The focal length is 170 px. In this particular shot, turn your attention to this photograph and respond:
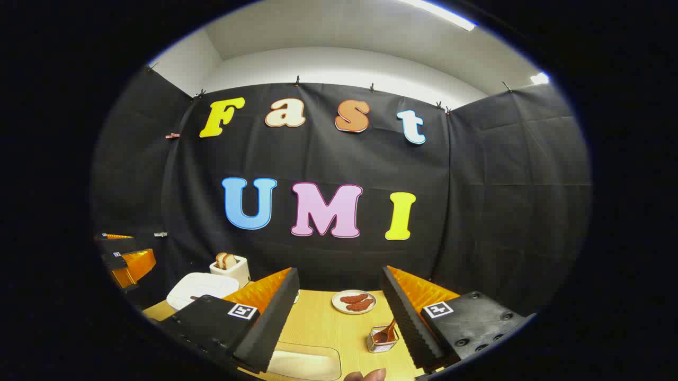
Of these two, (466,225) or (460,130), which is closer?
(466,225)

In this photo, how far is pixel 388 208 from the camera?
90.0cm

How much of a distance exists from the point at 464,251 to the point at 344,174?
2.912 ft

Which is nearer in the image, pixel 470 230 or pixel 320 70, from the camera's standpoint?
pixel 470 230

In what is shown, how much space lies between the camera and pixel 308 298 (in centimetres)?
64.8

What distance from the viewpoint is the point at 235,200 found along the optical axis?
0.793 meters

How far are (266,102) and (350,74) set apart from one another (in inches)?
29.67

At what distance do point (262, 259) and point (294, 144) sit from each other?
0.737 m

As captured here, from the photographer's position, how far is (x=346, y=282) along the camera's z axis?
83.6cm

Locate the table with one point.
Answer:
(323,323)

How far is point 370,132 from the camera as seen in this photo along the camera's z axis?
0.938m

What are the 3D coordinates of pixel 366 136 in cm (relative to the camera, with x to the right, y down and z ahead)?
(15.3, -37.8, 93.2)

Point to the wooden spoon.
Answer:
(385,334)

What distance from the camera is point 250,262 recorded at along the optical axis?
0.789 m

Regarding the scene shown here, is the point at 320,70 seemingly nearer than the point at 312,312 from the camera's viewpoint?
No

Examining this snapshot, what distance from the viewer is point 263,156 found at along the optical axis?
0.832m

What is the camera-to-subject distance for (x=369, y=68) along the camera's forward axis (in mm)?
1103

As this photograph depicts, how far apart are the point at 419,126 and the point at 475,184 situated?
585mm

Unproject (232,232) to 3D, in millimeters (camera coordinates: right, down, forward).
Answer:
(-601, 246, 787)
